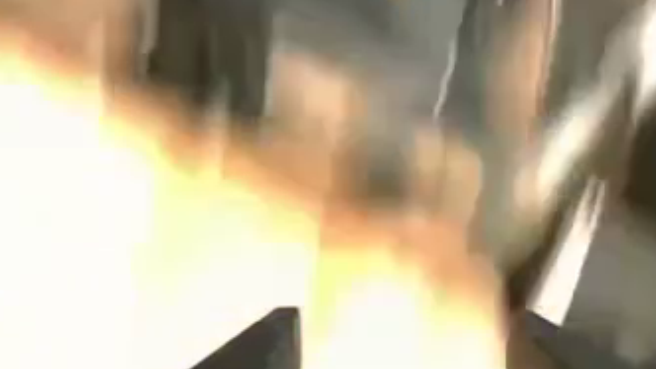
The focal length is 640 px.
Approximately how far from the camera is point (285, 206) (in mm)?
597

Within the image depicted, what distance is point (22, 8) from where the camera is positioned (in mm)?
583

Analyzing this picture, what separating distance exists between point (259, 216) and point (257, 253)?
52 millimetres

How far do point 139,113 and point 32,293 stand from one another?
0.243m

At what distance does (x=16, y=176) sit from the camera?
1.482 feet

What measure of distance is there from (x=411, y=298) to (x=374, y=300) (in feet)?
0.177

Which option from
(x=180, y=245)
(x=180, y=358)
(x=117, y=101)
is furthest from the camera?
(x=117, y=101)

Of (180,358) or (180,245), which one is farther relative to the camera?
(180,245)

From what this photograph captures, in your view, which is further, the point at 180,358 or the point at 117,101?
the point at 117,101

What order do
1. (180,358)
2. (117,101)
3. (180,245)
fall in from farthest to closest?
(117,101) > (180,245) > (180,358)

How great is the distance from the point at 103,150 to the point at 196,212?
0.296 ft

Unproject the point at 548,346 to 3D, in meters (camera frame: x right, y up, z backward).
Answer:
(0.031, -0.023, -0.087)

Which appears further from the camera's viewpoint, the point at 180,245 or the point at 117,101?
the point at 117,101

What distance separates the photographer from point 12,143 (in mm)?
477

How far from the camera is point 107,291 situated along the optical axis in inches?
16.27

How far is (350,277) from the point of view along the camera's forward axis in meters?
0.582

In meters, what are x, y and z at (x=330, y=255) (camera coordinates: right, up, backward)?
(0.003, -0.067, -0.594)

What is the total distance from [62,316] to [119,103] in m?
0.257

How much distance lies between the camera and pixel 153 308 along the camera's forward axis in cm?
42.3

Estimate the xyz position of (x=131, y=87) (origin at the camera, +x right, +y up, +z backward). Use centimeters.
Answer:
(-17.8, 8.7, -59.0)

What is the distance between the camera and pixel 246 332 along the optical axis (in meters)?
0.093

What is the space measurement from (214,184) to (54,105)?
14.7 cm

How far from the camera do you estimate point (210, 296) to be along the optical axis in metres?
0.462
